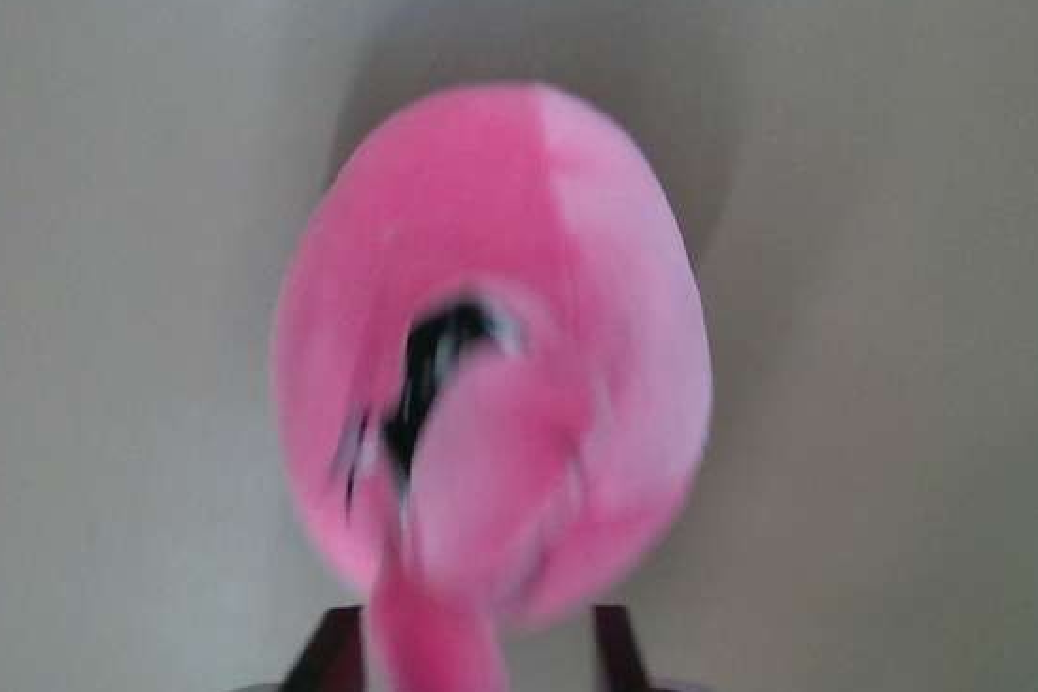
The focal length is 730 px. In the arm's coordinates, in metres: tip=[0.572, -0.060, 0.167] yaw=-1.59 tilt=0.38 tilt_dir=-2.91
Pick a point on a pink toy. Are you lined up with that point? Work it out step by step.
Pink toy: at (492, 350)
Spot straight below the gripper: (469, 543)
Offset right in the image ≈ 0.008 m
Offset up in the image ≈ 0.049 m
Image right, in the arm's axes = (cos(yaw), sin(yaw)) = (cos(-1.59), sin(-1.59)) = (-0.019, -1.000)
Image up, in the arm's axes = (-sin(yaw), cos(yaw)) = (1.000, -0.019)
Move = offset right × image right + offset up × image up = 0.008 × (-0.019, -1.000) + 0.049 × (1.000, -0.019) = (0.049, -0.009) m
New position = tip + move = (0.572, -0.060) + (0.049, -0.009) = (0.621, -0.069) m
Length of the move = √(0.049² + (-0.009)²) = 0.050 m
Lined up (within 0.02 m)? 0.050 ≥ 0.02, so no
